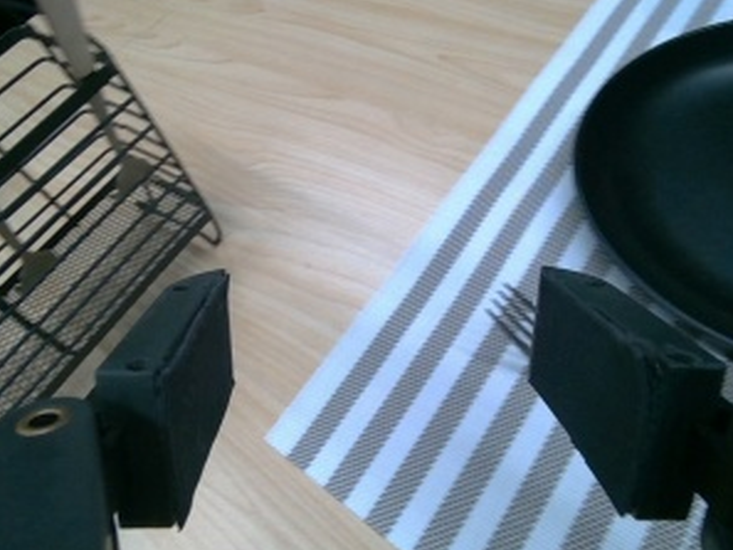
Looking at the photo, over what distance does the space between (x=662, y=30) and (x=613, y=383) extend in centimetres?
35.1

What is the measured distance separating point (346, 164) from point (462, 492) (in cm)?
20.0

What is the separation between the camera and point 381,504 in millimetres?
228

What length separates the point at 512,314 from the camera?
0.862ft

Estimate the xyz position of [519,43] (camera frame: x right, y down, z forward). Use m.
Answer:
(0.102, -0.156, 0.362)

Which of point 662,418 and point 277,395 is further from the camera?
point 277,395

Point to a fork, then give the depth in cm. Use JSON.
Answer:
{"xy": [517, 314], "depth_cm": 26.2}

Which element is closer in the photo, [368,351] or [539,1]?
[368,351]

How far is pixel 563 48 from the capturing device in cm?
35.2

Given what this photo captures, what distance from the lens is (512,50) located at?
0.36m

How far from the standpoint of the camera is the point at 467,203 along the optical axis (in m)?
0.30

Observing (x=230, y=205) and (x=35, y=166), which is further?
(x=35, y=166)

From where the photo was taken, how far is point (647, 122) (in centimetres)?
29.1

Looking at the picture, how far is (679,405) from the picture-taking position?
2.67 inches

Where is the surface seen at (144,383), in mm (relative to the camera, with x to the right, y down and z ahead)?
(-27, 13, 64)

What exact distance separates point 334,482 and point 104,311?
0.14 m

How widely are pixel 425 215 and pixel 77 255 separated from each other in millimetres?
219

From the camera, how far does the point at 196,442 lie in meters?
0.08
